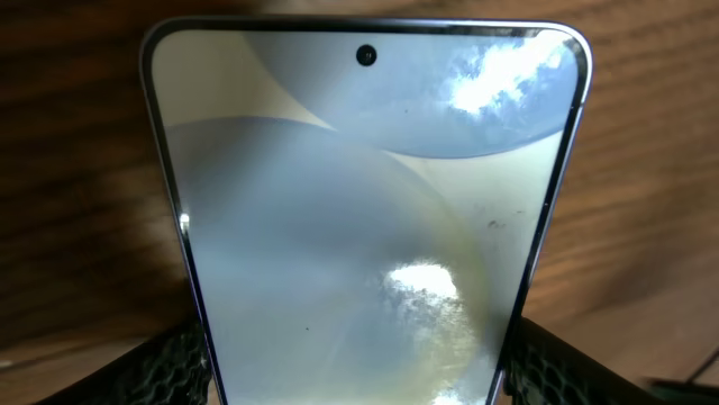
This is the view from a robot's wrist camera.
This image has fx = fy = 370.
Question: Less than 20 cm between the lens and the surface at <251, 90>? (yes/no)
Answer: Yes.

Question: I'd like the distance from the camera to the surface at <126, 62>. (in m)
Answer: About 0.065 m.

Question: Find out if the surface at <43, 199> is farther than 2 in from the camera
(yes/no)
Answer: Yes.

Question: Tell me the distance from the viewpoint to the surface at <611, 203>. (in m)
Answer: About 0.146 m.

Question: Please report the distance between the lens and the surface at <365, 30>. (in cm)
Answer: About 6.6 cm.

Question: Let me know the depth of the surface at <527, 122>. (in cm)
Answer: About 7.5 cm.

